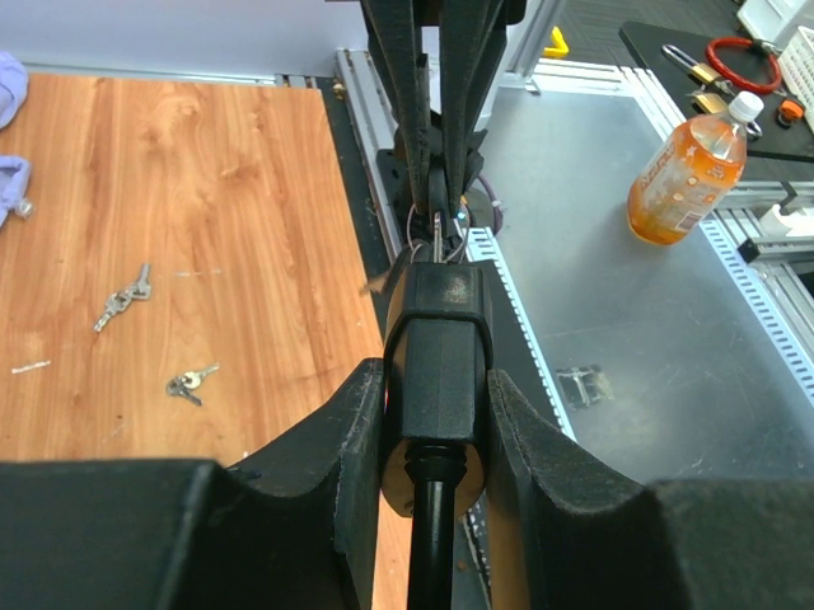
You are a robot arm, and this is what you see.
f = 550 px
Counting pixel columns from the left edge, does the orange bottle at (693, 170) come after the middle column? yes
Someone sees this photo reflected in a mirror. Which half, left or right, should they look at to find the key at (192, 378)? right
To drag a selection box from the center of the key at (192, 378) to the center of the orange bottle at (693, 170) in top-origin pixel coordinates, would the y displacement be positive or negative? negative
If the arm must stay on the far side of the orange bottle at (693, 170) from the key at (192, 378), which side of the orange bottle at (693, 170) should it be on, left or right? right
